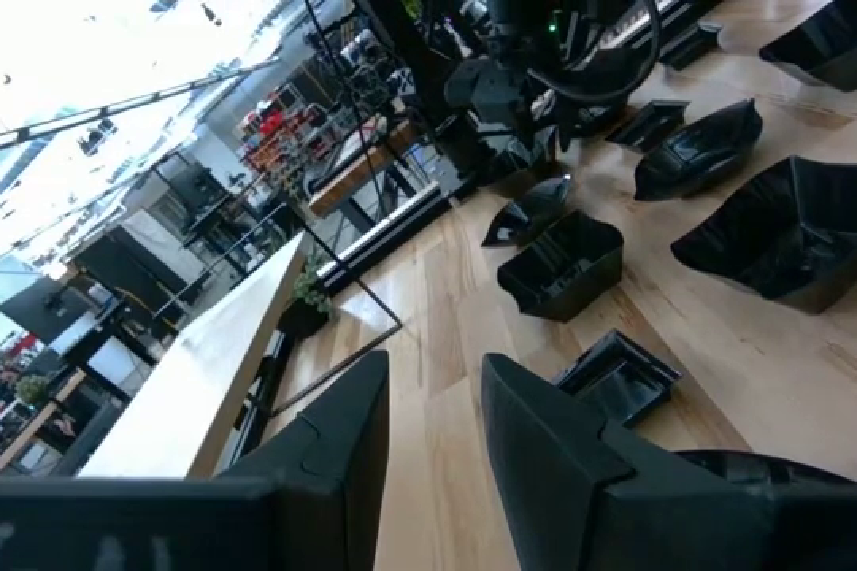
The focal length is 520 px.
[INFO] the glossy black leaf-like mini plate at <702, 156> lateral displacement from the jaws (inches; use signs: + is right): 9
[INFO] camera-to-glossy black leaf-like mini plate at <702, 156> distance (inches): 16
